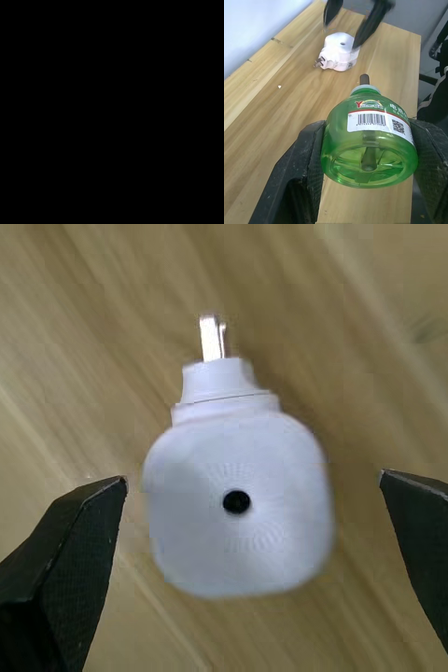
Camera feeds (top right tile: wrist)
How far off is the bottle at x=369, y=135 from point x=287, y=128? [millimeters] Just the number.
Answer: 185
How far are point x=378, y=180 and point x=240, y=96 from each other? [millimeters] Just the number.
Answer: 236
Please determine how far apart point x=235, y=64 and point x=319, y=157 are. [millimeters] Just the number.
Answer: 300
How far does the camera sit from point x=441, y=192? [millimeters] Just the number.
Answer: 59
I'd like to know the distance between point x=441, y=192 and point x=233, y=43. [millimeters] Just the number.
Answer: 335
Which lies at a shorter distance from the camera: point x=287, y=128 or the bottle at x=369, y=135?
Answer: bottle at x=369, y=135
